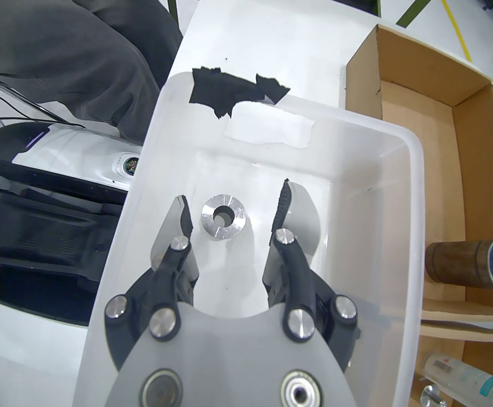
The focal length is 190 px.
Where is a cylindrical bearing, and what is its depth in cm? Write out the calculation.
Location: (223, 216)
Opposite edges: (204, 228), (242, 205)
Size in the image = √((242 - 204)² + (228 - 205)²) = 44 px
Actual size ≈ 3.7 cm
Depth = focal length · actual size / size in the image = 190 · 3.7 / 44 = 16.0 cm
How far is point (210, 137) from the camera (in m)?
0.196
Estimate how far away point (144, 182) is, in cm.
10.9
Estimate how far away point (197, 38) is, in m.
0.257
